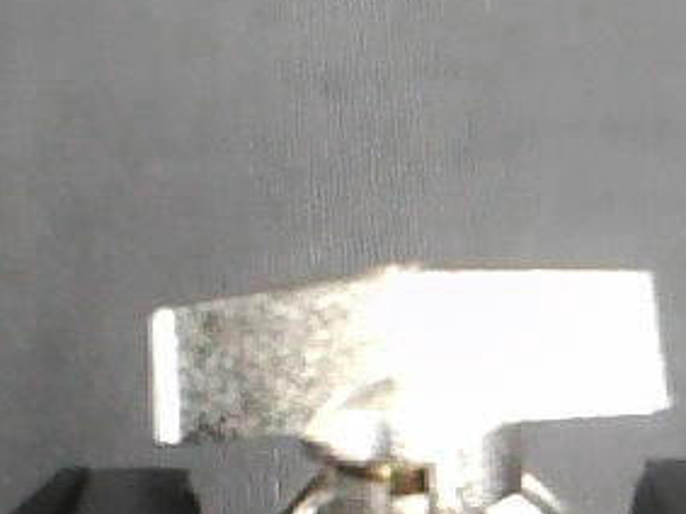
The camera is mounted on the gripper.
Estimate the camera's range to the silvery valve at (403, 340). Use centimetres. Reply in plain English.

The depth is 10.1 centimetres.

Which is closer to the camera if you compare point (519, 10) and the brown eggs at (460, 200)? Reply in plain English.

I'd need a view that shows the brown eggs, and this one doesn't.

